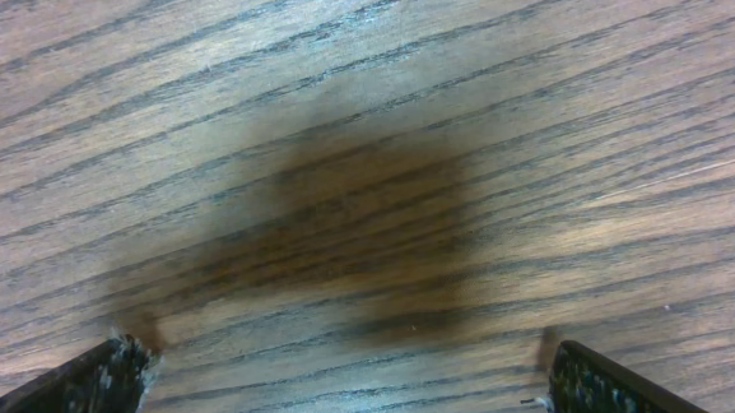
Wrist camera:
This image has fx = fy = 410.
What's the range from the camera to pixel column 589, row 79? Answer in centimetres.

9.5 cm

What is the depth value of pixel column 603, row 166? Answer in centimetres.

9.8 cm

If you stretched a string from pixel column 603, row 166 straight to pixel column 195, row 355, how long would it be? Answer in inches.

4.3 in

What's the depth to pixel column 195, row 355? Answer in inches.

4.0 in

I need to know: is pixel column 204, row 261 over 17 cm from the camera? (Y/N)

N

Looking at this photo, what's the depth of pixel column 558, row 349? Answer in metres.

0.096 m

